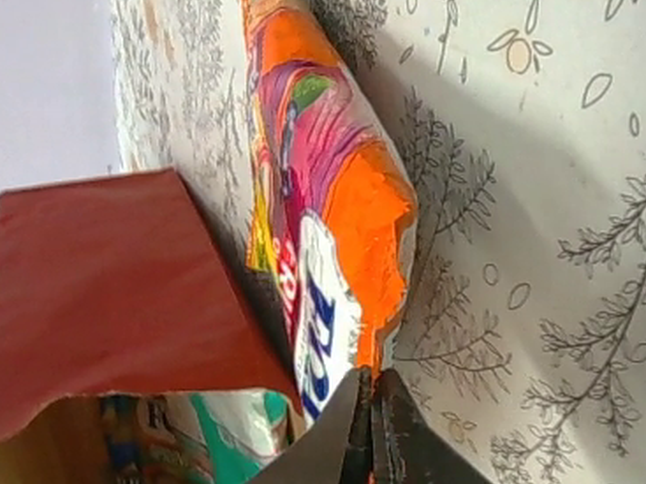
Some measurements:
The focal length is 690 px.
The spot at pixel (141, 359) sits 273 mm from the camera.
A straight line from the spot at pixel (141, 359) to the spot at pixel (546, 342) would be 170 mm long.
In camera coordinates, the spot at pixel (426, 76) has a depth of 184 mm.
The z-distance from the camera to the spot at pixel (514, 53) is 150 mm.
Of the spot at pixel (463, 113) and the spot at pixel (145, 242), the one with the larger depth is the spot at pixel (145, 242).
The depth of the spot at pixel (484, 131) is 165 mm.
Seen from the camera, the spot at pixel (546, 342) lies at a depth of 161 mm.
